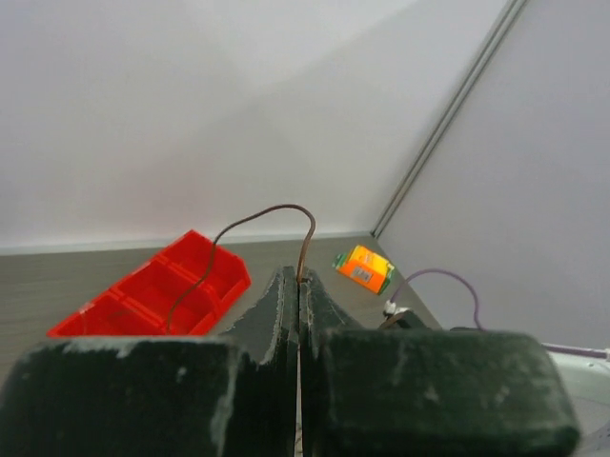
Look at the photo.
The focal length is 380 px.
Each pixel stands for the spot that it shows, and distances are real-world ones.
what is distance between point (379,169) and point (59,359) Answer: 110.6 centimeters
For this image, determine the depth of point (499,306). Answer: 92.5 centimeters
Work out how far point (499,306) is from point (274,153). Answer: 67.2 centimeters
